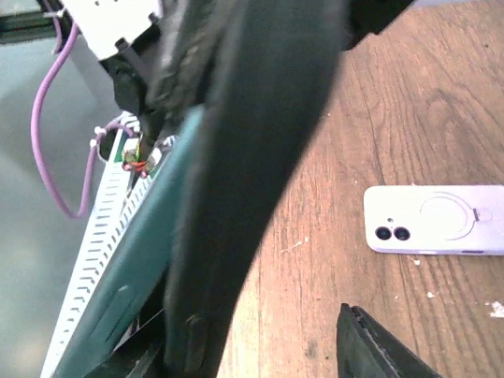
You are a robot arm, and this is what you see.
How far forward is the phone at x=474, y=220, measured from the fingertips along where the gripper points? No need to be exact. 24 centimeters
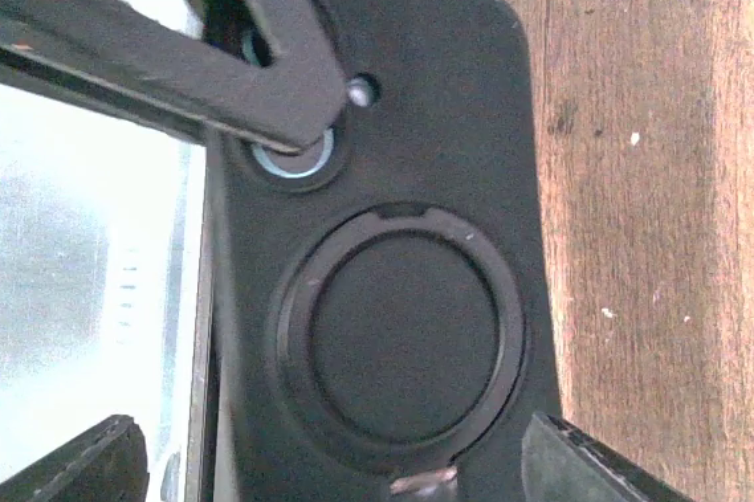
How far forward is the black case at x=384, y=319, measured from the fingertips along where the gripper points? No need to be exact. 2 centimeters
